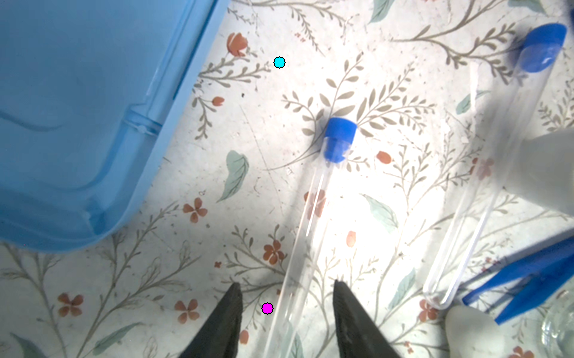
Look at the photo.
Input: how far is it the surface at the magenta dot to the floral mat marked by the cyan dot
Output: 133 mm
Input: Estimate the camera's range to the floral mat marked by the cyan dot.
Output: 112 mm
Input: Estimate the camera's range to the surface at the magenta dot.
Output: 119 mm
